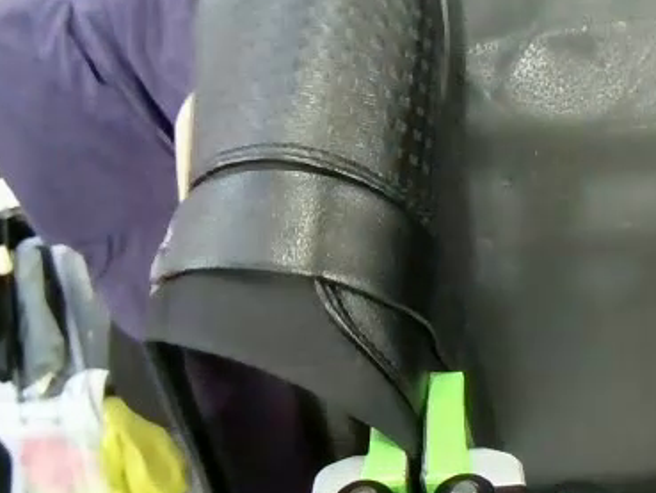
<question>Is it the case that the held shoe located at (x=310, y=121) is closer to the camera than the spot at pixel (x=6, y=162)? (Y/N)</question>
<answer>Y</answer>
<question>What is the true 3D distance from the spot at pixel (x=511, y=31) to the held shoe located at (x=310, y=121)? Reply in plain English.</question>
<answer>The held shoe located at (x=310, y=121) lies at a distance from the spot at pixel (x=511, y=31) of about 10.8 cm.</answer>
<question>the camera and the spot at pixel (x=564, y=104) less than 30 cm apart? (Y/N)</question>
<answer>Y</answer>
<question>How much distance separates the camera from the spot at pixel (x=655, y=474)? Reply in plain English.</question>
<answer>The distance between the lens and the spot at pixel (x=655, y=474) is 21.3 cm.</answer>
